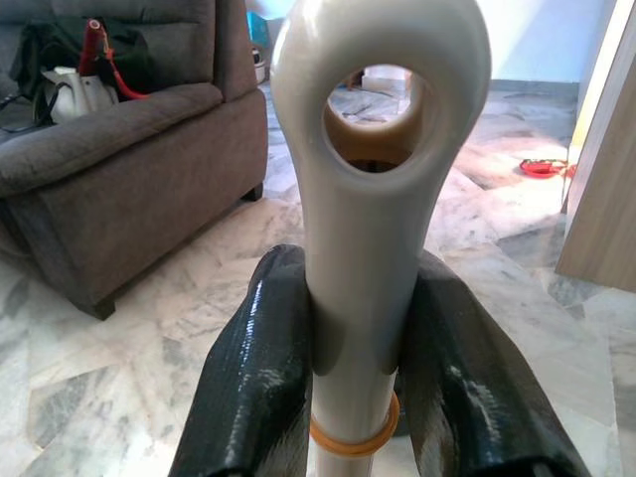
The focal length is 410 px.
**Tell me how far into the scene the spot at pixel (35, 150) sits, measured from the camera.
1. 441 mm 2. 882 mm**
2

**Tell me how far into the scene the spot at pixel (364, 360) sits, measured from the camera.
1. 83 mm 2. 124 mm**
1

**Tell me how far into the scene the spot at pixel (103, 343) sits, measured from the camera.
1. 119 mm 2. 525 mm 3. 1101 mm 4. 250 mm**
3

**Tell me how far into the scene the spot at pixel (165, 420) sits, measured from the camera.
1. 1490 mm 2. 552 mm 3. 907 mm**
3

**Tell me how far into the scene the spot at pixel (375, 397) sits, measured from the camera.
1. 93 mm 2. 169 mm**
1

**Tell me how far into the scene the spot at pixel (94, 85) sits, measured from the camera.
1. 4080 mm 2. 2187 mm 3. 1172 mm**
3

